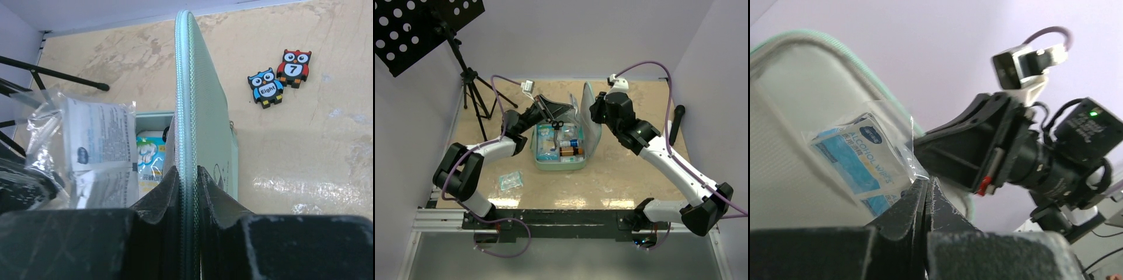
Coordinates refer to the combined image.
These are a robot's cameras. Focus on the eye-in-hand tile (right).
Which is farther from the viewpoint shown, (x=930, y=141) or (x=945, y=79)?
(x=945, y=79)

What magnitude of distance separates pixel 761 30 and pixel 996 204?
0.846m

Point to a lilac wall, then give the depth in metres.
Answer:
(925, 43), 0.662 metres

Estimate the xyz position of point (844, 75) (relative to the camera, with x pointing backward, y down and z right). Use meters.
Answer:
(-0.188, -0.051, -0.073)

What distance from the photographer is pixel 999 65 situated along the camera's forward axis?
253 mm

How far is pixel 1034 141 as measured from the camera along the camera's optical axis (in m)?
0.246

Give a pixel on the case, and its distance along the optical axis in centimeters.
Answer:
(779, 133), 19.8 centimeters

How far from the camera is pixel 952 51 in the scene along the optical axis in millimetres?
665

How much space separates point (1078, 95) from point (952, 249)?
783mm

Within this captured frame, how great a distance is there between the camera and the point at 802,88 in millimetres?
189

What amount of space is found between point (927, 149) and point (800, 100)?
0.367 feet

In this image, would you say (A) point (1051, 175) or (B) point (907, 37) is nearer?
(A) point (1051, 175)

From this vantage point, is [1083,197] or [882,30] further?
[882,30]

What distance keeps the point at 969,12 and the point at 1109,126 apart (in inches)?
21.10

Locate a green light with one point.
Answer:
(1093, 113)

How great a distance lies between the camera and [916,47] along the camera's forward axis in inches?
26.16

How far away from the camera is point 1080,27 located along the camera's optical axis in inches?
25.00

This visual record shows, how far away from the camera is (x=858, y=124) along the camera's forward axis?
139mm

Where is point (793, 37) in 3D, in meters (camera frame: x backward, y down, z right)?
(-0.174, -0.075, -0.105)

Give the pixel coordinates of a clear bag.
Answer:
[901, 135]

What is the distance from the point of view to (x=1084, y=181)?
0.875 ft
